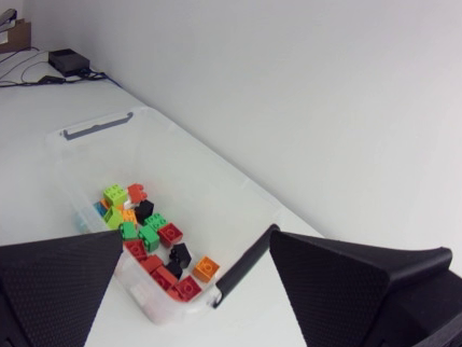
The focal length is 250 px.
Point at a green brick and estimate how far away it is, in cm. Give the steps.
Location: (148, 234)
Endpoints: (142, 226), (156, 248)
Apparent size = √((156 - 142)² + (248 - 226)²) = 26 px
Actual size ≈ 4.1 cm
Distance from the camera = focal length · actual size / apparent size = 250 · 4.1 / 26 = 39.4 cm
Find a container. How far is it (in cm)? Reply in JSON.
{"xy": [126, 148], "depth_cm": 39.8}
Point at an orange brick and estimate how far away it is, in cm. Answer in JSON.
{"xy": [207, 266], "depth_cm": 36.8}
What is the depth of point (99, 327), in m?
0.27
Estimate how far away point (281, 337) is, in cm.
31.4
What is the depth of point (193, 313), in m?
0.17
